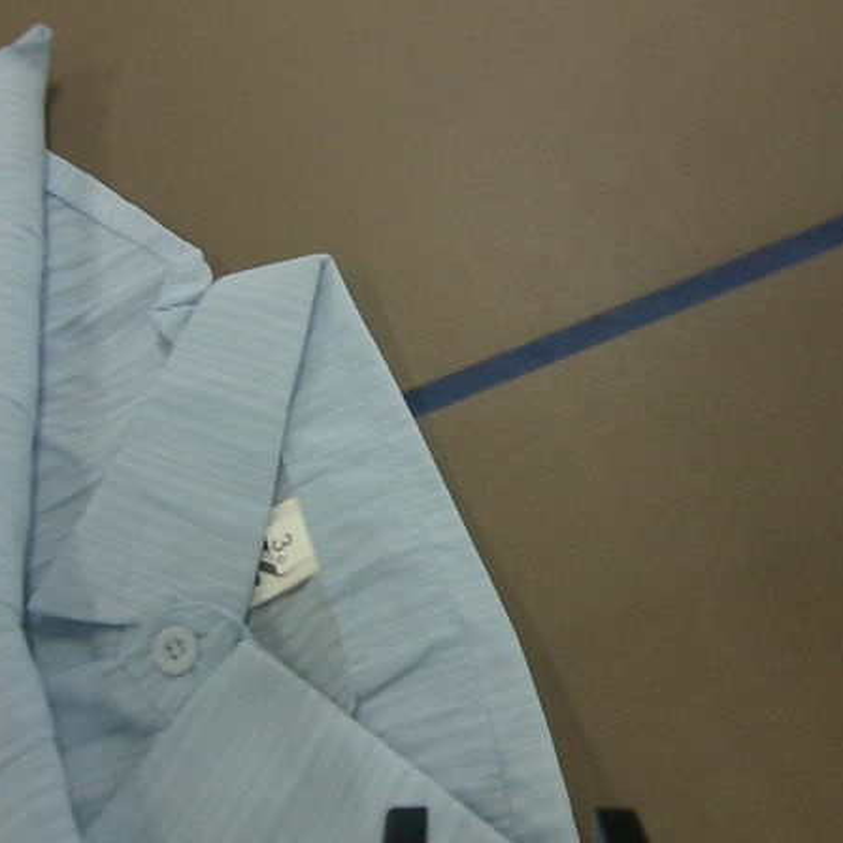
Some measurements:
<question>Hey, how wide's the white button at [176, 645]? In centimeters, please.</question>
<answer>Close to 1.2 centimeters.</answer>
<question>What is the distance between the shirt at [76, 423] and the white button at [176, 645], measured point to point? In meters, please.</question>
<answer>Somewhere around 0.089 meters.</answer>
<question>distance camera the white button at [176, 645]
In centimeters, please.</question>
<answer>Its depth is about 23.2 centimeters.</answer>
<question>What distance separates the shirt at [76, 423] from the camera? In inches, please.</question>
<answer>Somewhere near 11.1 inches.</answer>
